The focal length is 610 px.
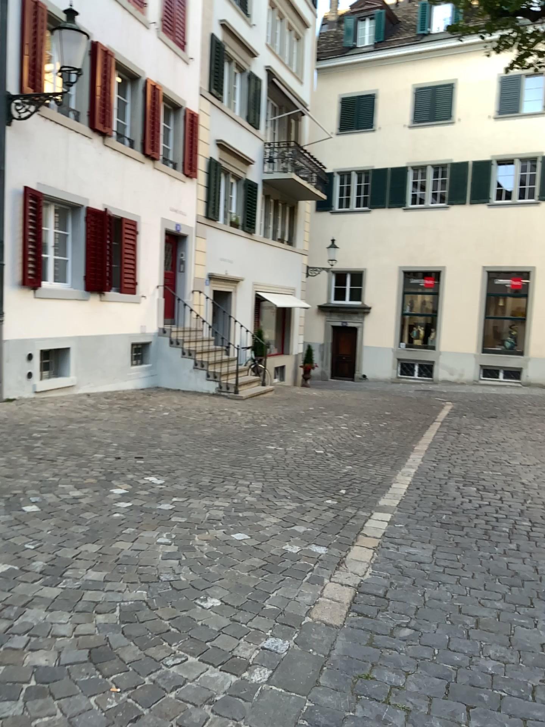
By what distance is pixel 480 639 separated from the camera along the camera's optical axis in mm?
2490

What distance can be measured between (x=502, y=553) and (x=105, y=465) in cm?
300

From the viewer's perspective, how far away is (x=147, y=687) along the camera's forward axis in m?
2.05

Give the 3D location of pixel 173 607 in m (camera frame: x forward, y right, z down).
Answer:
(2.56, -0.41, 1.06)

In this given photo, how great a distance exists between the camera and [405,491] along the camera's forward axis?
4.67m

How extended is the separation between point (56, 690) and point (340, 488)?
295 centimetres

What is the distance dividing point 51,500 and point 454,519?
262 cm

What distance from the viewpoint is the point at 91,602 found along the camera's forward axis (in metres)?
2.57

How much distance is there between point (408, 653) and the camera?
237 centimetres

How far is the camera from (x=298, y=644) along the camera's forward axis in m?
2.38

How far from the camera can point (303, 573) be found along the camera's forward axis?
3033 mm

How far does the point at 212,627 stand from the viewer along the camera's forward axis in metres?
2.44

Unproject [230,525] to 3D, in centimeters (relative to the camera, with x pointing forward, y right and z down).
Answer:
(366, -25, 102)

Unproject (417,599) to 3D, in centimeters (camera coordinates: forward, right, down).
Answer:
(285, 68, 114)

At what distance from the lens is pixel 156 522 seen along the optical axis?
3.62m
